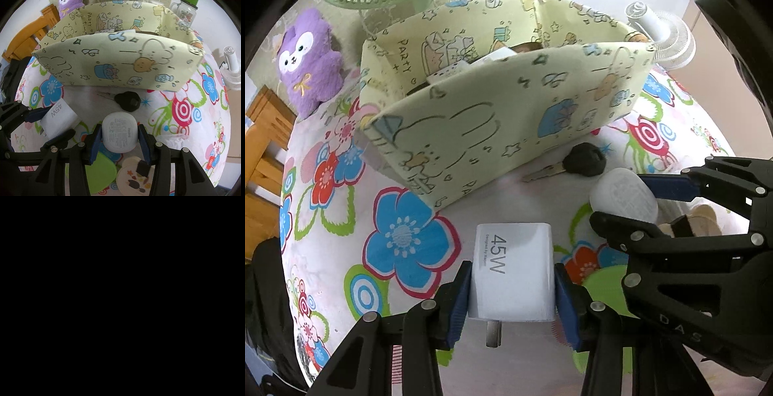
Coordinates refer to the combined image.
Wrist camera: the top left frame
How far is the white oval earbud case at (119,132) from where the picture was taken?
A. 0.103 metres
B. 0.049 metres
A
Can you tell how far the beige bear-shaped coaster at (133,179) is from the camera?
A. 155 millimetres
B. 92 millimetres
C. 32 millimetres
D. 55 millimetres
B
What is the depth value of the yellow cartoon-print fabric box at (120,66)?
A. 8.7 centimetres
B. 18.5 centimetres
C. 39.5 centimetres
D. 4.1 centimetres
A
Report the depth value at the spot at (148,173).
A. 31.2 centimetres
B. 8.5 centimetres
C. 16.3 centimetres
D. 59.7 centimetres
B
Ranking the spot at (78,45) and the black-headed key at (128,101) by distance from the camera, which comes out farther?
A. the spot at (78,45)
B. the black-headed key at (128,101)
B
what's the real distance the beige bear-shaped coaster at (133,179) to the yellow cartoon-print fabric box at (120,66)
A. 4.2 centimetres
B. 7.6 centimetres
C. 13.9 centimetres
C
